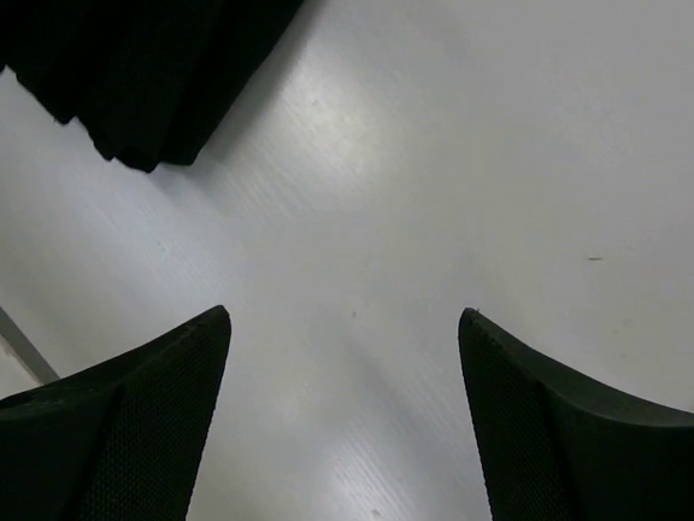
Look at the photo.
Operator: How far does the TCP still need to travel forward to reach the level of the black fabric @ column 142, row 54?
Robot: 18.2 cm
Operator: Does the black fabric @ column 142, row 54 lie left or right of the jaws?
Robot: Left
